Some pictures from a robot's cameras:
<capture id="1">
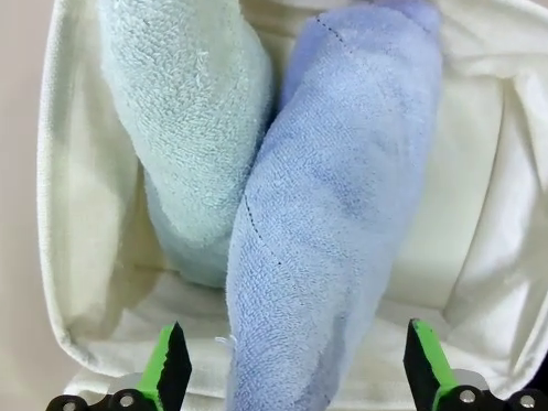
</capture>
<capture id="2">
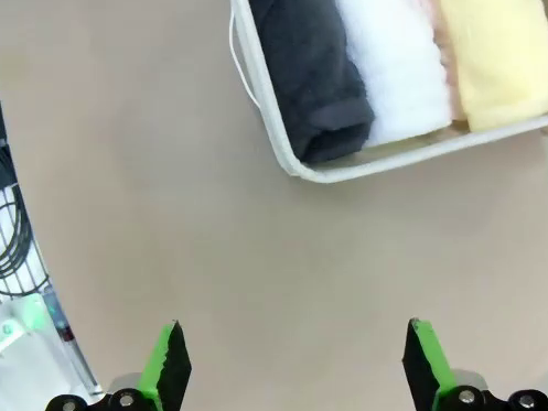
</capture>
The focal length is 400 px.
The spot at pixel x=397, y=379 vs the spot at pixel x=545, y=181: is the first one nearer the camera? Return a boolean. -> false
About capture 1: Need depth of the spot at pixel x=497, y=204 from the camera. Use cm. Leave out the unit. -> 23.7
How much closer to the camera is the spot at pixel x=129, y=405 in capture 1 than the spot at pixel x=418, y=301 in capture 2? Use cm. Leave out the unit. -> 28.4
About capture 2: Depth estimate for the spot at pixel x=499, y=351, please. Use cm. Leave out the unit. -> 38.0
